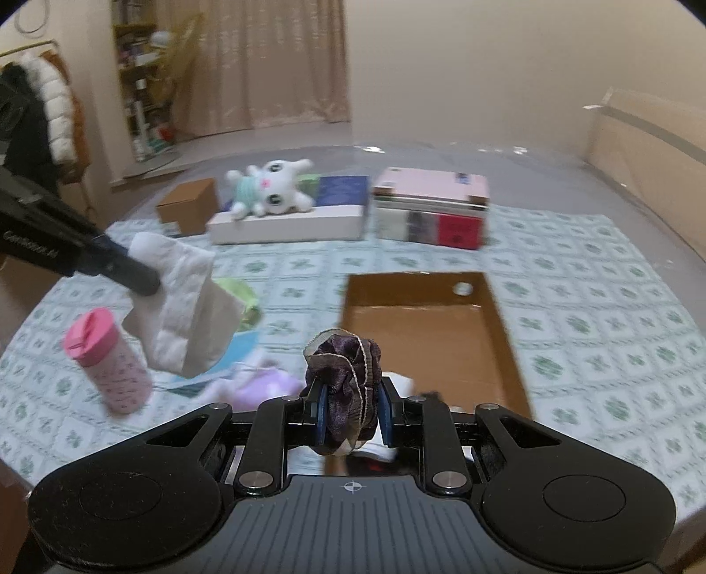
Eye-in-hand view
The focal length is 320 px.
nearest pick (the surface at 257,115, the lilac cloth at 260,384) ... lilac cloth at 260,384
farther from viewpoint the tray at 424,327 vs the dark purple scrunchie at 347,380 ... tray
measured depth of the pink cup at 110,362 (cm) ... 34.6
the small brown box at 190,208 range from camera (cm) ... 73.7
